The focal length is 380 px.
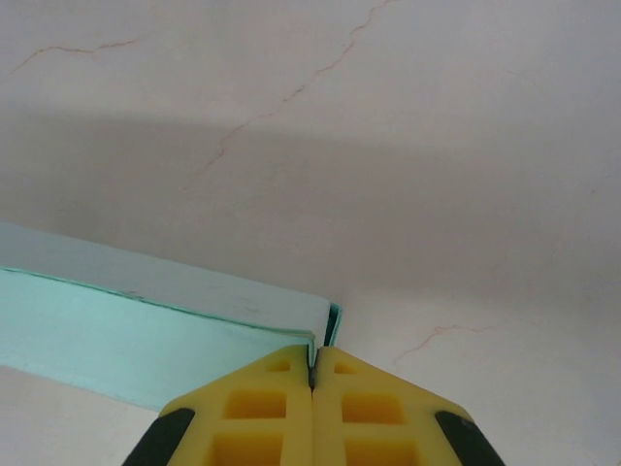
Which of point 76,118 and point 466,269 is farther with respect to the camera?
point 76,118

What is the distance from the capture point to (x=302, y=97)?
0.240m

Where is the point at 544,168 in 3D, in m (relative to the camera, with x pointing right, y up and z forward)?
(0.135, 0.037, 0.217)

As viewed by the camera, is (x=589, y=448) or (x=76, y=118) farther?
(x=76, y=118)

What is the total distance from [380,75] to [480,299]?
0.147 meters

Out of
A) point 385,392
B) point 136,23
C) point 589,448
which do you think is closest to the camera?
point 385,392

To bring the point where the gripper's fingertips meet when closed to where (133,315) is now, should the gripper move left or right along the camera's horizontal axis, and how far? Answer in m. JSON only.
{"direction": "left", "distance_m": 0.045}

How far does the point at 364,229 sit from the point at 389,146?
5.3cm

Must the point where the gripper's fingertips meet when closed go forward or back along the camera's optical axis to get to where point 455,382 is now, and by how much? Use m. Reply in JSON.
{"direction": "forward", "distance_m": 0.104}

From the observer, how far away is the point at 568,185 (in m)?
0.214

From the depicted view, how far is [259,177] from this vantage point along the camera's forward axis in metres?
0.231

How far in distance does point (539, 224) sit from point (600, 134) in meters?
0.066

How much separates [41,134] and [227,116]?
0.417 ft

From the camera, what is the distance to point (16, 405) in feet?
0.705

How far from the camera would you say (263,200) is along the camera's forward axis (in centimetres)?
22.8

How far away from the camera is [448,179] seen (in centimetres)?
22.1

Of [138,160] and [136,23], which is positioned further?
[136,23]

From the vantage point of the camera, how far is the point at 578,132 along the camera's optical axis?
0.720 ft

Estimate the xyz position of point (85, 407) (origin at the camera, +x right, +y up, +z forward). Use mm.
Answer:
(-124, -97, 211)

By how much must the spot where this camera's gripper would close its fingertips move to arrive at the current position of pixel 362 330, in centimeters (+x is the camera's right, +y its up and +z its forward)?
(2.8, -1.9, 11.3)

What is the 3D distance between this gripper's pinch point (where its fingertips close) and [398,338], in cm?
12.2

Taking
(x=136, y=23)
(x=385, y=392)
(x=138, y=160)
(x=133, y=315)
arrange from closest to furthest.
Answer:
(x=385, y=392)
(x=133, y=315)
(x=138, y=160)
(x=136, y=23)

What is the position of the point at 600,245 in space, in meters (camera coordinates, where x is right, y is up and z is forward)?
(0.159, -0.007, 0.206)

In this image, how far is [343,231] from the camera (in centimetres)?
22.0

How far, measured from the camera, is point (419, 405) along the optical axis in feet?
0.214

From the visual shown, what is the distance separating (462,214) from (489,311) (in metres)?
0.055

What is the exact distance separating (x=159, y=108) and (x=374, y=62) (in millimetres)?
141
